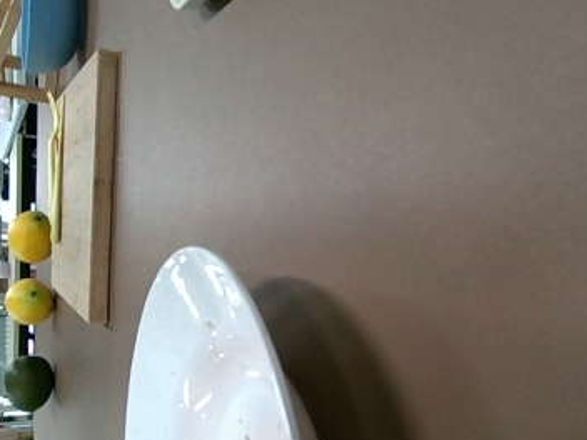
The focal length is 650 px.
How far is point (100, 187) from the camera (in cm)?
56.1
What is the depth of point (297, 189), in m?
0.246
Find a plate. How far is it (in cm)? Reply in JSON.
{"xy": [212, 405], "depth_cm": 29.2}
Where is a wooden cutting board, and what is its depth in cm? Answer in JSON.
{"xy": [79, 254], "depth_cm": 61.9}
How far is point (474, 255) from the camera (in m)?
0.160
